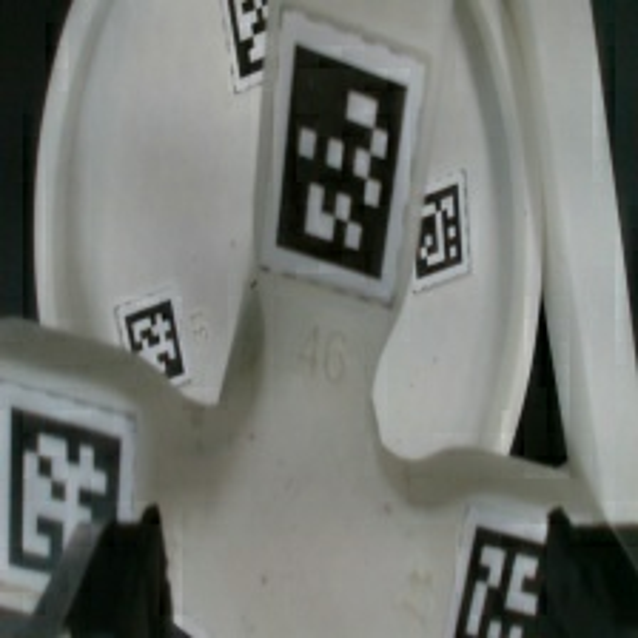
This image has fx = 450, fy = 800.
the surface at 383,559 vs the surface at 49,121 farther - The surface at 49,121.
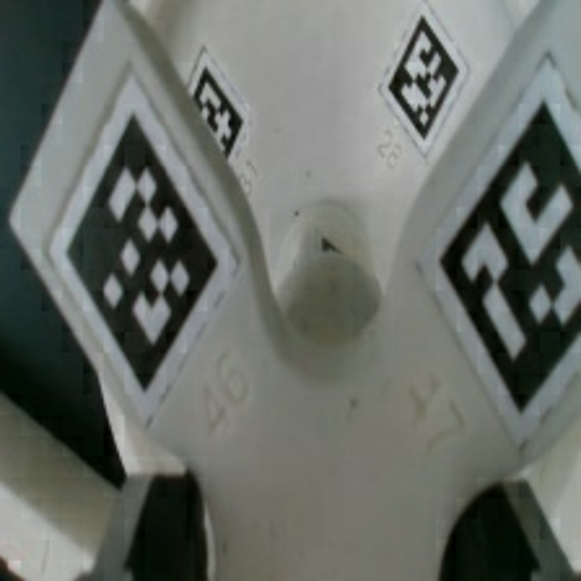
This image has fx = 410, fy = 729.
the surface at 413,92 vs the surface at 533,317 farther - The surface at 413,92.
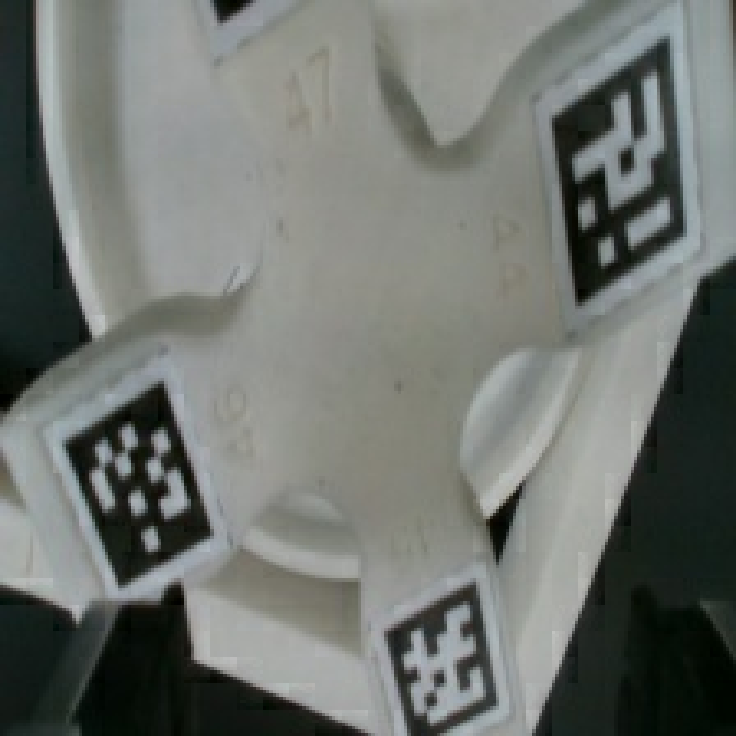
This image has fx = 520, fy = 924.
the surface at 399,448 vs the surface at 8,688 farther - The surface at 8,688.
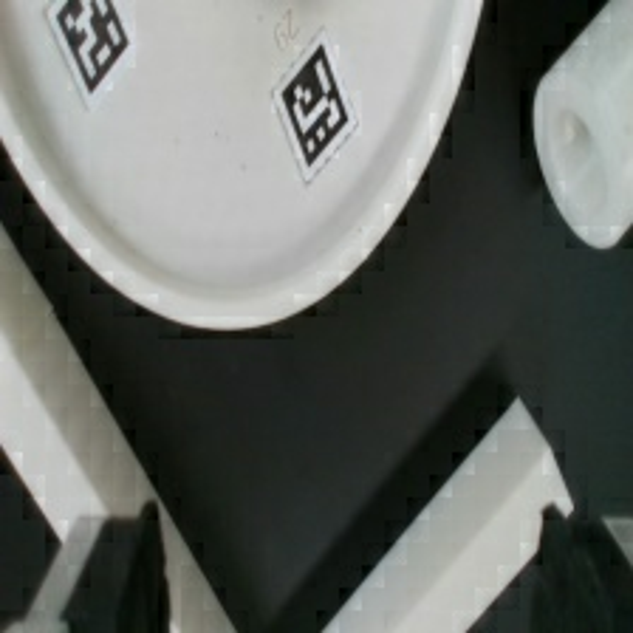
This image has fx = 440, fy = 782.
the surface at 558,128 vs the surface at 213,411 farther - The surface at 213,411.
